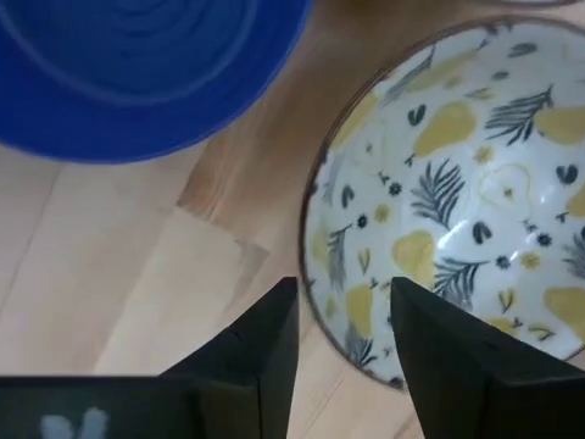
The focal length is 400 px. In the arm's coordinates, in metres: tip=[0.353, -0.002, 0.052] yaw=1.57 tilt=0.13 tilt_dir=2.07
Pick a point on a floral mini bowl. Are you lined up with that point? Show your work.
Floral mini bowl: at (489, 183)
Where the gripper would land: (316, 226)
Error right in the picture ~ 0.067 m
Error up in the picture ~ 0.019 m
Picture right, in the arm's axes = (cos(yaw), sin(yaw)) = (cos(1.57), sin(1.57)) = (0.001, 1.000)
Picture up, in the arm's axes = (-sin(yaw), cos(yaw)) = (-1.000, 0.001)
Move = error right * picture right + error up * picture up = 0.067 * (0.001, 1.000) + 0.019 * (-1.000, 0.001) = (-0.019, 0.067) m
Target = tip + move = (0.353, -0.002) + (-0.019, 0.067) = (0.334, 0.065) m
Distance to move = sqrt((-0.019)**2 + 0.067**2) = 0.070 m
Lined up (within 0.02 m)? 0.070 >= 0.02, so no
